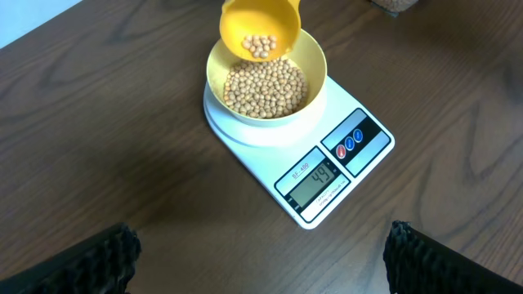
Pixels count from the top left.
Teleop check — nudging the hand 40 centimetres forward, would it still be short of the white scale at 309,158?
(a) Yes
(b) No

(b) No

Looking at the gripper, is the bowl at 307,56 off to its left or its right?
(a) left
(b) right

(b) right

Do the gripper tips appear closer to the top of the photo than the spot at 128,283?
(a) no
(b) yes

(b) yes

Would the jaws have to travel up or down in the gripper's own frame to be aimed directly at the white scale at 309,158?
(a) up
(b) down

(b) down

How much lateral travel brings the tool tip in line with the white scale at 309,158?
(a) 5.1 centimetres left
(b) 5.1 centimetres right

(b) 5.1 centimetres right

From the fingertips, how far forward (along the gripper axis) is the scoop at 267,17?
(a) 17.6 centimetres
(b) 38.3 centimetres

(a) 17.6 centimetres

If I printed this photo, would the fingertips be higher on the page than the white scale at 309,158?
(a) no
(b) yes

(a) no

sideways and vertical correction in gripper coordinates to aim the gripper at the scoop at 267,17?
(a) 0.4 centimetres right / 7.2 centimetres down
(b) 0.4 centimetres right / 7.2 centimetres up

(b) 0.4 centimetres right / 7.2 centimetres up

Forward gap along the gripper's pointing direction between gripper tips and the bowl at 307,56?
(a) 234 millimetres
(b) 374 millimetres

(a) 234 millimetres

